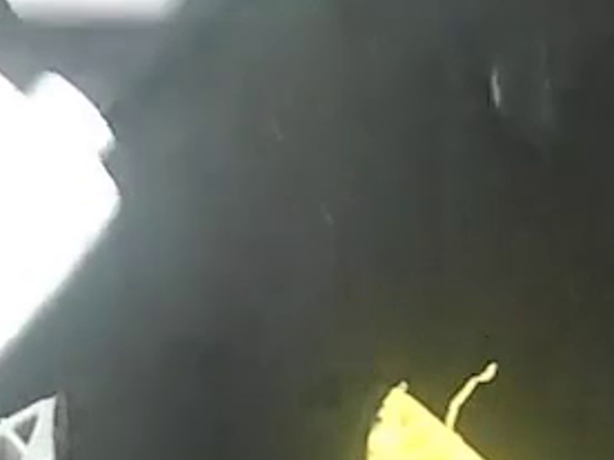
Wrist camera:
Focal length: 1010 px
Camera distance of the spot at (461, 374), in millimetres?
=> Around 181 mm.
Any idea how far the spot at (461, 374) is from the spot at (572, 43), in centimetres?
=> My estimate is 7 cm.
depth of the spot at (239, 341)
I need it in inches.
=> Depth: 7 in.
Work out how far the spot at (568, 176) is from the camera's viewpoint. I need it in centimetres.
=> 19 cm from the camera.
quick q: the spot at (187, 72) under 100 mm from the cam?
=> no
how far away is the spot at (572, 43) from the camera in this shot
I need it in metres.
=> Around 0.20 m.
